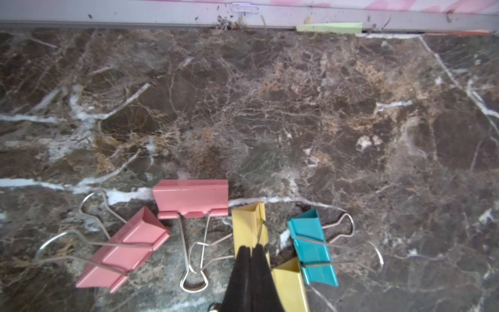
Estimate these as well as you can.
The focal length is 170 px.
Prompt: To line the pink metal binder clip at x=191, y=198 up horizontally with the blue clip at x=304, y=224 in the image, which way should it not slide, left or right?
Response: Left

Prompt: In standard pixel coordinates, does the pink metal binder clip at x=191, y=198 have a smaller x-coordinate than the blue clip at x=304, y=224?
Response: Yes

